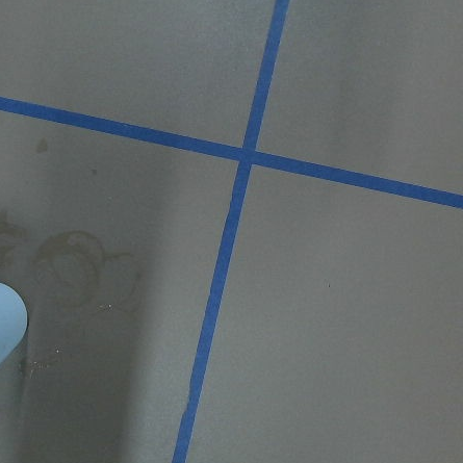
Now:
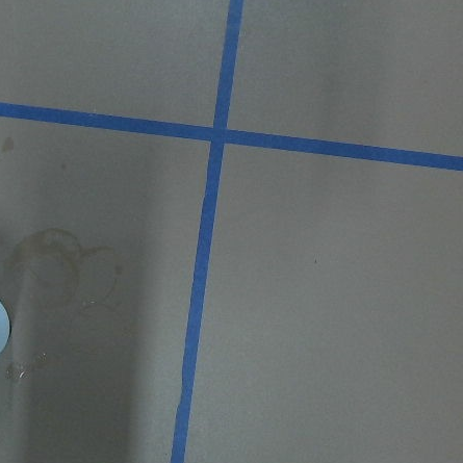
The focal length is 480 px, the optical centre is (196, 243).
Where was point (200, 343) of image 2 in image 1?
[210, 354]
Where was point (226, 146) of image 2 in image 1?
[253, 167]
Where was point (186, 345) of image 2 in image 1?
[197, 355]
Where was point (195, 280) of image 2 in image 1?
[211, 293]
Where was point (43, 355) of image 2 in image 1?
[57, 352]
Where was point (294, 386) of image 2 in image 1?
[297, 403]
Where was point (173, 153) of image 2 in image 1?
[201, 169]
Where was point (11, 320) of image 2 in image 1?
[29, 316]
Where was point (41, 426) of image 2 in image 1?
[48, 421]
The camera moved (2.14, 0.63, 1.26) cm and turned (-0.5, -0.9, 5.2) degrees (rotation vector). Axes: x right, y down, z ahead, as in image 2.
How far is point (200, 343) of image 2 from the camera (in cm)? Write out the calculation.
Match in image 1: (210, 354)
Lens distortion: small
Without the rotation = (210, 354) rotated by (0.5, 0.9, -5.2) degrees = (227, 348)
Shift in x = 227 - 200 = 27 px
Pixels from centre = 227 - 196 = 31 px
Depth = (focal length * move right - pixels from centre * move ahead) / shift = (480 * 2.14 - 31 * 1.26) / 27 = (1027.2 - 39.06) / 27 = 988.14 / 27 = 36.6 cm
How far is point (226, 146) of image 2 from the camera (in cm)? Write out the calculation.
Match in image 1: (253, 167)
Lens distortion: small
Without the rotation = (253, 167) rotated by (0.5, 0.9, -5.2) degrees = (253, 157)
Shift in x = 253 - 226 = 27 px
Pixels from centre = 253 - 196 = 57 px
Depth = (focal length * move right - pixels from centre * move ahead) / shift = (480 * 2.14 - 57 * 1.26) / 27 = (1027.2 - 71.82) / 27 = 955.38 / 27 = 35.4 cm
